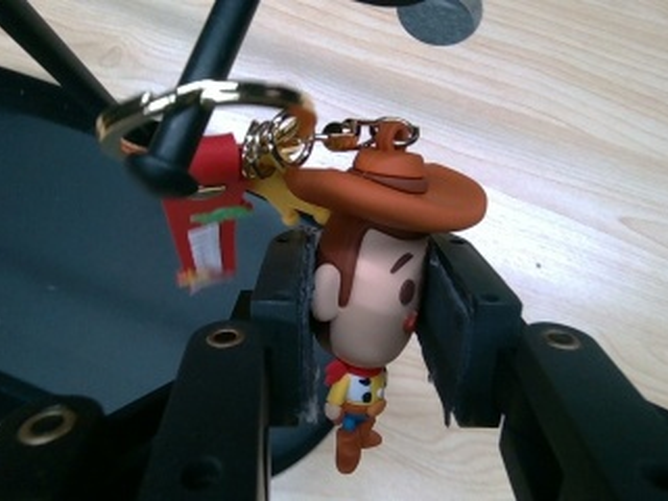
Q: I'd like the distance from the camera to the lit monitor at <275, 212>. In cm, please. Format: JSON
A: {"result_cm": null}
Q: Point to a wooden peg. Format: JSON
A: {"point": null}
